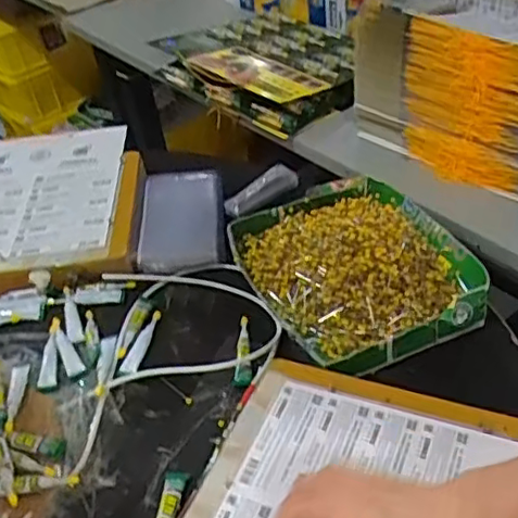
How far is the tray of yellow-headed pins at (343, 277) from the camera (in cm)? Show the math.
Edge pixels: (229, 227), (484, 322)
Real size ≈ 29.0 cm
Size in the image = √((484 - 229)² + (322 - 227)²) = 272 px
Focal length ≈ 670 px
Depth = focal length × real size / size in the image = 670 × 29.0 / 272 = 71.4 cm
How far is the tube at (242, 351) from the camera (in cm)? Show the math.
Edge pixels: (246, 316), (239, 387)
Real size ≈ 7.0 cm
Size in the image = √((246 - 239)² + (387 - 316)²) = 71 px
Depth = focal length × real size / size in the image = 670 × 7.0 / 71 = 66.1 cm
